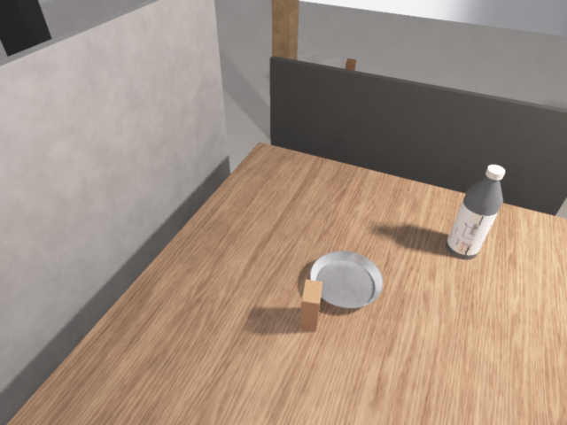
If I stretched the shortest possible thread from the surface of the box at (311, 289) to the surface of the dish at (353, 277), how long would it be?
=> 1.0 centimetres
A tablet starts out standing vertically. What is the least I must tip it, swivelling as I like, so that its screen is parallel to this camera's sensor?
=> 42°
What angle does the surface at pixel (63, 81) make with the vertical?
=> 0°
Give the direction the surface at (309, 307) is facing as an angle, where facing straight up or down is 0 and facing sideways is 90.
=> 90°
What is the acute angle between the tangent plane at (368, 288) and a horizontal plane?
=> 0°
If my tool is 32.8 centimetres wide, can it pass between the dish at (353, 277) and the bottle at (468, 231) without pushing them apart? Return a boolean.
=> false
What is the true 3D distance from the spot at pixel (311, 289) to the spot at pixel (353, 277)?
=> 15.7 centimetres
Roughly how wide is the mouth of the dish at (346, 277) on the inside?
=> 14.0 centimetres
